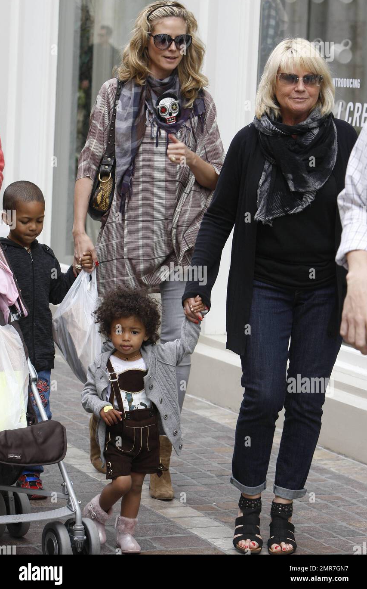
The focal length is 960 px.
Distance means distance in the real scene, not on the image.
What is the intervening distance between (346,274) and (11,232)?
5.81ft

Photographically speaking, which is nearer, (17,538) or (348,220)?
(348,220)

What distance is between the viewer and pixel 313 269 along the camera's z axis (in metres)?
4.06

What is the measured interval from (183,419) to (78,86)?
435cm

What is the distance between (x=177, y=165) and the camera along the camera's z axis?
16.3ft

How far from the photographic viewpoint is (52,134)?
9898 mm

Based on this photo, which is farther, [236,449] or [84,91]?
[84,91]

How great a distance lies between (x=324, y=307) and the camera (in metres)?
4.11

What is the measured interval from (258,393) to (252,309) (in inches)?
14.3

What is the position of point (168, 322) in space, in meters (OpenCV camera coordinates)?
(-0.08, 0.15, 5.00)

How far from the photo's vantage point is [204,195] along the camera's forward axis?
4.96 metres

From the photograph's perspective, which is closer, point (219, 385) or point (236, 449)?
point (236, 449)

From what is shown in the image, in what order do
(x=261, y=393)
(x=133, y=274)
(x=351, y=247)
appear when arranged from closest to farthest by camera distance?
(x=351, y=247) → (x=261, y=393) → (x=133, y=274)

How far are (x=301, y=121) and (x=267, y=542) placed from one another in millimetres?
1880

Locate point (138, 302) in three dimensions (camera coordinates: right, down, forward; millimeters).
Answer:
(-196, 35, 4207)

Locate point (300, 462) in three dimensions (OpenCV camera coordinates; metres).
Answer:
(0.52, 0.75, 4.26)

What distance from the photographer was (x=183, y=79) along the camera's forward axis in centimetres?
489

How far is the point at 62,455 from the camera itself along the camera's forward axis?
384 centimetres

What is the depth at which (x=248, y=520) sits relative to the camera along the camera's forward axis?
4.31 m

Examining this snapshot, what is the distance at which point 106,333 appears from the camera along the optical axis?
170 inches

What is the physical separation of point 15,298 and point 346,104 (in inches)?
121

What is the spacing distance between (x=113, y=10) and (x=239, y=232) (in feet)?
18.3

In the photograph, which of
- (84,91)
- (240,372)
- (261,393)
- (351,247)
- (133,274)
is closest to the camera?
(351,247)
